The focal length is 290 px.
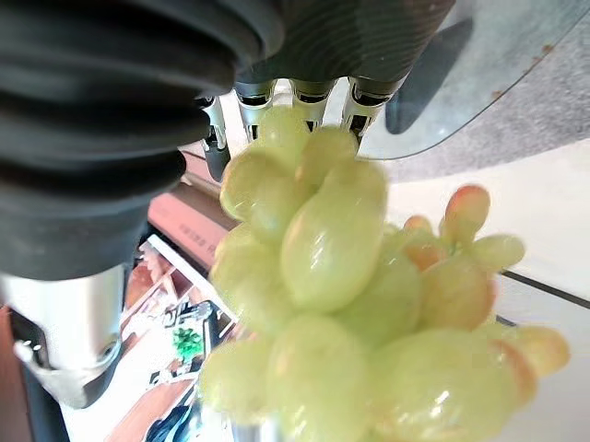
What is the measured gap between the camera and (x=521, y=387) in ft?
0.175

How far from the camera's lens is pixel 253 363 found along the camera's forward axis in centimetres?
6.9

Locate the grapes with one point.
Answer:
(332, 276)

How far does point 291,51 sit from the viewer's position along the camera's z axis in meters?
0.063

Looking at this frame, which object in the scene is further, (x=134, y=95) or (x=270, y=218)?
(x=270, y=218)

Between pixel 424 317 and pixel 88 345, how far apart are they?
74 millimetres

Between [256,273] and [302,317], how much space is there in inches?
0.55

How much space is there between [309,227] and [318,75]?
3.9 cm

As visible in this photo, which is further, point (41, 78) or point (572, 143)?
point (572, 143)

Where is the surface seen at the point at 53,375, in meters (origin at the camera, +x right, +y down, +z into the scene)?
(-0.052, 0.032, 0.066)

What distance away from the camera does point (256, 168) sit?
70 mm

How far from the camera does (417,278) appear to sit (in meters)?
0.065

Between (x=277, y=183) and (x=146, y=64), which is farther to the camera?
(x=277, y=183)

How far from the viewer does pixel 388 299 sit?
62 millimetres

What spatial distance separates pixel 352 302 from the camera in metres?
0.060

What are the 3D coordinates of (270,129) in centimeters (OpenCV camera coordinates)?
(-0.2, -2.6, 7.3)

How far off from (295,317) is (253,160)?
3.8cm

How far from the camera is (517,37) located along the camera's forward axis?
1.251ft
